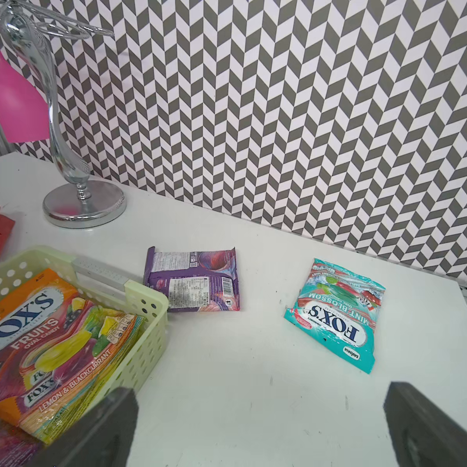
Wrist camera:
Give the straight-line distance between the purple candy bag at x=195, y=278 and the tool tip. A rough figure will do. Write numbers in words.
Thirty-five centimetres.
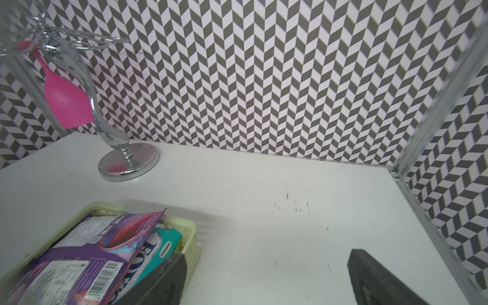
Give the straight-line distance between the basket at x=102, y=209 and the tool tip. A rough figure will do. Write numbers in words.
Thirty-eight centimetres.
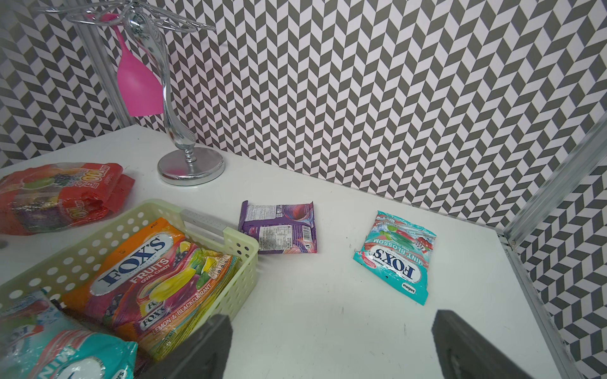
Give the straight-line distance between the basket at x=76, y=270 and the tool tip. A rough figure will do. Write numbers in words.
Thirty-eight centimetres.
